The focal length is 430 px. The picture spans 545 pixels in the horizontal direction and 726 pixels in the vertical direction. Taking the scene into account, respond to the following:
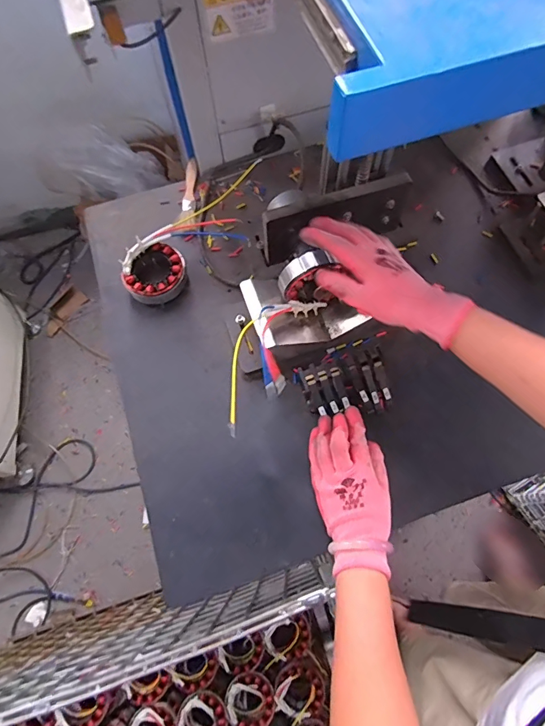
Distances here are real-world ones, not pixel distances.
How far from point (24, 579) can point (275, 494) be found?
110.3cm

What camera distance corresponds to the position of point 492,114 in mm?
296

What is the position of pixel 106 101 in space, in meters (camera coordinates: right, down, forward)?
(-0.494, -0.780, 1.267)

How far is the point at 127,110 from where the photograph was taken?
1.295 m

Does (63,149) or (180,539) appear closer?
(180,539)

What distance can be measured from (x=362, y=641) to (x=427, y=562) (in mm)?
960

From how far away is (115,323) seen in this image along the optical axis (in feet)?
1.947

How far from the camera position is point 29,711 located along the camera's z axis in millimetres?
427

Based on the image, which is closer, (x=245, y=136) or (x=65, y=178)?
(x=245, y=136)

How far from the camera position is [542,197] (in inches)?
23.03

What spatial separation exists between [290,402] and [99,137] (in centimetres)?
107.0

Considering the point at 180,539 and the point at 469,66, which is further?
the point at 180,539

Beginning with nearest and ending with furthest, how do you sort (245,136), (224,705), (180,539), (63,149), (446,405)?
(180,539), (446,405), (245,136), (224,705), (63,149)

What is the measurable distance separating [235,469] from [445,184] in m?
0.552

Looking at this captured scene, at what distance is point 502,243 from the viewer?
628 mm

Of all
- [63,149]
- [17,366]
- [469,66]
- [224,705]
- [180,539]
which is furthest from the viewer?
[17,366]

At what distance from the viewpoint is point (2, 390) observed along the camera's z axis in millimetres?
1267

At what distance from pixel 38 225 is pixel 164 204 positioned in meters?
1.246

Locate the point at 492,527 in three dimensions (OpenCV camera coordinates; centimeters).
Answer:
(63.4, 47.3, 122.4)

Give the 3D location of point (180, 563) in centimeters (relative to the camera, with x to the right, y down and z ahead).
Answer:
(-10.5, 23.0, 48.6)

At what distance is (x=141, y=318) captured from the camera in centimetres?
60.1

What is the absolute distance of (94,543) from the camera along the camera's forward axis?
122.6 cm

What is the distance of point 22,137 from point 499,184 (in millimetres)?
1413
